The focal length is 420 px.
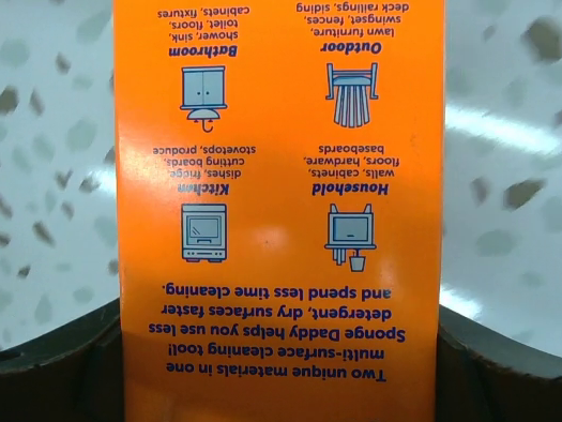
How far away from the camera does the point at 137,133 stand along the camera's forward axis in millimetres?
90

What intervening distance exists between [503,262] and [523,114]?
0.074 m

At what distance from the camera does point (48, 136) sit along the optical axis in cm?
24.2

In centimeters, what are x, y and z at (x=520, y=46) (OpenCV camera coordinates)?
(11.0, -7.5, 19.5)

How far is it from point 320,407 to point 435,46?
7.9cm

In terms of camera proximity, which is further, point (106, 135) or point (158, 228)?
point (106, 135)

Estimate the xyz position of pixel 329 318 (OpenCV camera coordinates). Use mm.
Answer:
(10, 23, 87)

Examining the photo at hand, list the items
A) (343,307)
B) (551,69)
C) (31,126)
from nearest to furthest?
(343,307) → (551,69) → (31,126)

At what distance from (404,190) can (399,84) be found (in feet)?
0.072

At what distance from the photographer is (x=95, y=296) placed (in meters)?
0.256

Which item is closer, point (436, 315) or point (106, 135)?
point (436, 315)

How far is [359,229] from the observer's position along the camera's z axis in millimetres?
88

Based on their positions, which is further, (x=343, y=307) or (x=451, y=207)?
(x=451, y=207)

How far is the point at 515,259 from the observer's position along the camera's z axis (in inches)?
8.38

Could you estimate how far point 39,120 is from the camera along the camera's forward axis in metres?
0.241

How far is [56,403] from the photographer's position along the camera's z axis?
0.031 m

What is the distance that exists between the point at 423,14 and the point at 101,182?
204 mm

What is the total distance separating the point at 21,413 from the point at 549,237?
23.5 cm

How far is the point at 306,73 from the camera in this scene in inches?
3.46

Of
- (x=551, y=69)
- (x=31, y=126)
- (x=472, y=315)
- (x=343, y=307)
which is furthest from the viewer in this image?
(x=31, y=126)

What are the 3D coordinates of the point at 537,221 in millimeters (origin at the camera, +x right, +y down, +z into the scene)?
(128, 5, 208)

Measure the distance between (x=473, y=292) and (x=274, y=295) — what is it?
16.9 centimetres

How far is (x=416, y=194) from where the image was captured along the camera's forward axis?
3.47 inches
